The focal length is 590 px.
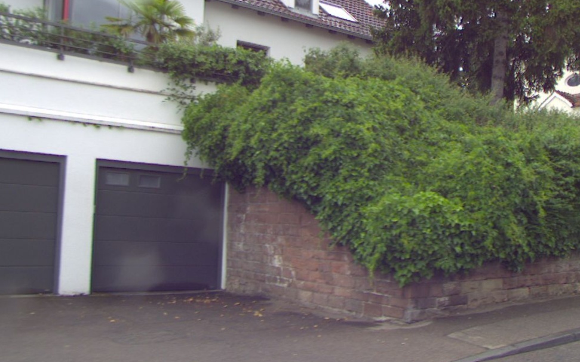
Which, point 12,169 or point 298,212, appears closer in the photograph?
point 298,212

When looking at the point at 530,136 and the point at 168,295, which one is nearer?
the point at 530,136

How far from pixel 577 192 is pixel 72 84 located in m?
8.64

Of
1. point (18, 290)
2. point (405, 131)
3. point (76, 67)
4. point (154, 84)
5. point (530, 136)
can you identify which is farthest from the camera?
point (154, 84)

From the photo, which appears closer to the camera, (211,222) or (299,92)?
(299,92)

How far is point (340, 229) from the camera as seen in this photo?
805 cm

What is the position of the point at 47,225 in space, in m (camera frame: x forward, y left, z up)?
(10.38, 4.24, -0.74)

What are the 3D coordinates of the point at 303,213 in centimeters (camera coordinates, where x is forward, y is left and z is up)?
(943, -21, -51)

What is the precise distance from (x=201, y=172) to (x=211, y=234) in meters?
1.24

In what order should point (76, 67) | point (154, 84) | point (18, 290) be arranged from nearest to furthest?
point (18, 290) → point (76, 67) → point (154, 84)

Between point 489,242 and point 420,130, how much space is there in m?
2.15

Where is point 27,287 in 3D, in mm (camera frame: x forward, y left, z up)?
(10242, 4535, -1769)

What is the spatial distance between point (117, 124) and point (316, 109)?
4199 millimetres

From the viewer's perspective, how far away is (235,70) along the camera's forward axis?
12.5m

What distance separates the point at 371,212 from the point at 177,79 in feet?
19.7

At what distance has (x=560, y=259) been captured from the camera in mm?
9089

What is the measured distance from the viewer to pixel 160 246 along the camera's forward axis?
453 inches

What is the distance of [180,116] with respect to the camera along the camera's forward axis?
11.0m

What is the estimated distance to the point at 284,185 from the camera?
9.29 metres

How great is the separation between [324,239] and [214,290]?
357cm

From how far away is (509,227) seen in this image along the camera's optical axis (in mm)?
7937

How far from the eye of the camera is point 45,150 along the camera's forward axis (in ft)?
34.0

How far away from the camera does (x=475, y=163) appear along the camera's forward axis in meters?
7.93
